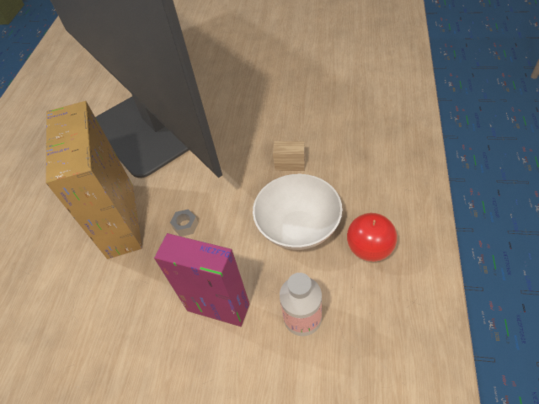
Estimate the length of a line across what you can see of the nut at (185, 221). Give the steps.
Actual span ≈ 4.2 cm
Endpoints: (172, 226), (196, 218)
Apparent span = √((196 − 172)² + (226 − 218)²) = 25 px
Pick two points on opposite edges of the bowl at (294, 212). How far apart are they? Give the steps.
Actual span ≈ 14.0 cm
Endpoints: (253, 212), (341, 212)
Apparent span = 341 − 253 = 88 px
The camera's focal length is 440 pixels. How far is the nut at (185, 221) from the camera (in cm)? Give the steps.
Distance from the camera = focal length × actual span / apparent span = 440 × 4.2 / 25 = 73.9 cm
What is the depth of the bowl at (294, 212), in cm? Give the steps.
Distance from the camera = focal length × actual span / apparent span = 440 × 14.0 / 88 = 70.0 cm
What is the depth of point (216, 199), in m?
0.790
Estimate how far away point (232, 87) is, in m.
0.969
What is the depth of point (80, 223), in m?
0.651
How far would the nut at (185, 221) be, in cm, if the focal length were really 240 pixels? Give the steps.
Distance from the camera = focal length × actual span / apparent span = 240 × 4.2 / 25 = 40.3 cm
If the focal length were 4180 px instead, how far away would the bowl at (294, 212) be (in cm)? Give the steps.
Distance from the camera = focal length × actual span / apparent span = 4180 × 14.0 / 88 = 665.0 cm
